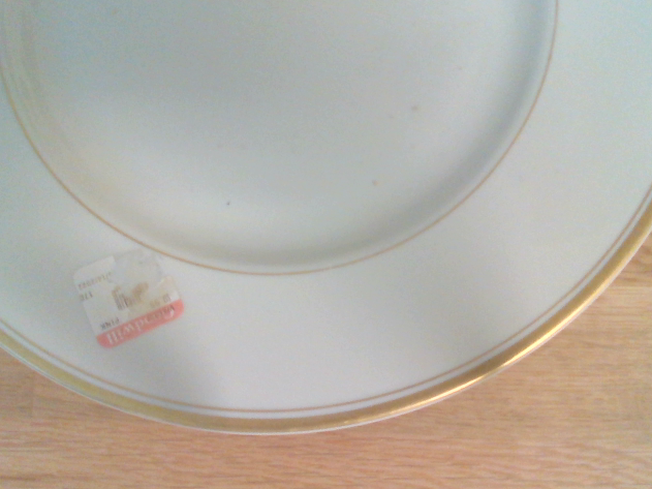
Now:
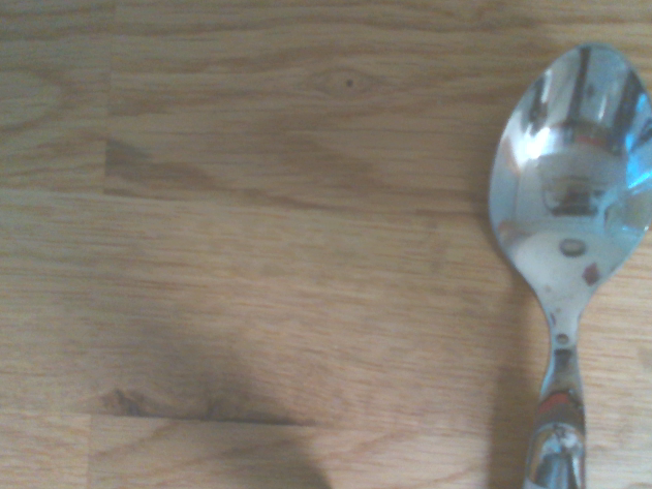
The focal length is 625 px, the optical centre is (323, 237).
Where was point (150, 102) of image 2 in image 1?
out of view
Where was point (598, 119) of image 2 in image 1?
out of view
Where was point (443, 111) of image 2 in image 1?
out of view
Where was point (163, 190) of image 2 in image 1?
out of view
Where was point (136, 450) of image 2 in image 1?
out of view
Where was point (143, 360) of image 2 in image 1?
out of view
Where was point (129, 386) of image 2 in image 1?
out of view
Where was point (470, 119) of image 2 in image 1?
out of view
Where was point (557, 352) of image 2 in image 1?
out of view
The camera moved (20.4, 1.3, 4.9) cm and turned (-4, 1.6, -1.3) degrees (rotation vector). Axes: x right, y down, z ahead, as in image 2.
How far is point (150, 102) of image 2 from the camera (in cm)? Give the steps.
In image 1: out of view, so can't triangulate
Depth ≈ 14.0 cm
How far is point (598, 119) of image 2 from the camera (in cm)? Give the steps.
In image 1: out of view, so can't triangulate
Depth ≈ 12.7 cm
